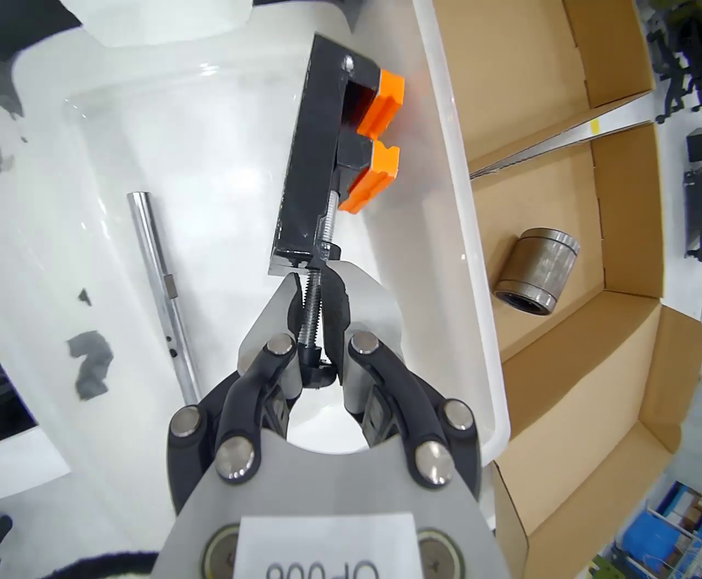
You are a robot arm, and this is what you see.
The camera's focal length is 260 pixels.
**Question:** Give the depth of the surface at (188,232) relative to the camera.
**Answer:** Close to 17.5 cm.

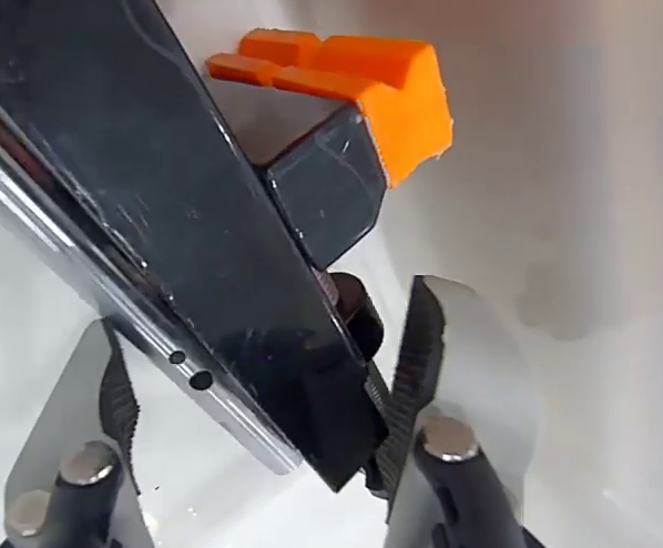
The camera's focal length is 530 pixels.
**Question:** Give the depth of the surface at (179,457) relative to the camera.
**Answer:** Close to 15.7 cm.

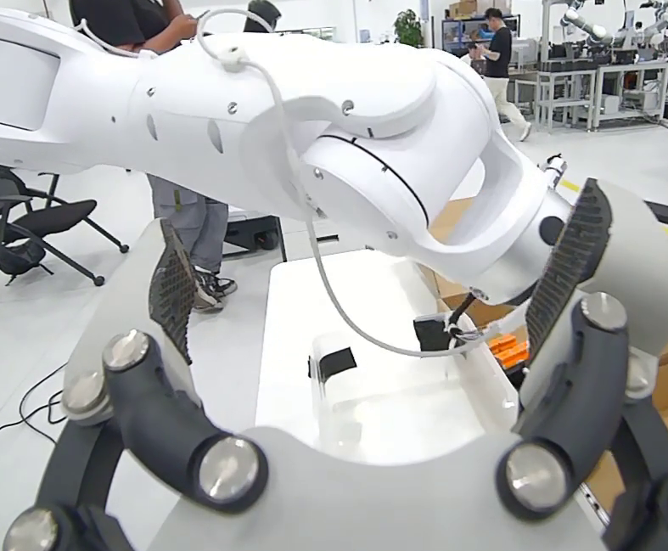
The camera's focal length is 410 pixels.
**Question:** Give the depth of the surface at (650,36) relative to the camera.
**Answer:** Close to 405.3 cm.

